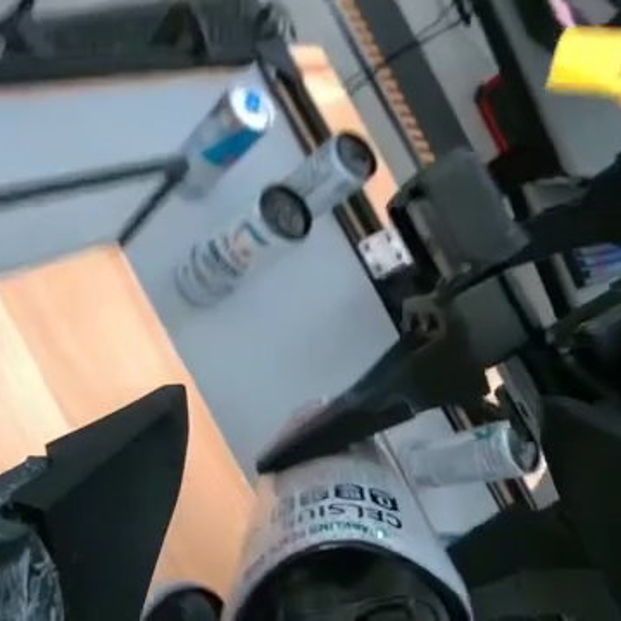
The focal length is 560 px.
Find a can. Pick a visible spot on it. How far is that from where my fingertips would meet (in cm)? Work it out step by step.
Where the fingertips would meet: at (361, 413), depth ≈ 11.0 cm
Can: at (238, 119), depth ≈ 50.9 cm
Forward = object depth - fingertip depth = 50.9 - 11.0 = 39.9 cm
Right of the fingertips ≈ -7.5 cm
Down from the fingertips ≈ -19.8 cm
Straight-line distance = √(forward² + right² + down²) = √(39.9² + (-7.5)² + (-19.8)²) = 45.2 cm
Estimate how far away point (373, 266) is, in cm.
73.5
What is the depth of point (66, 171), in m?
0.520
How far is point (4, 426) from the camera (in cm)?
38.0
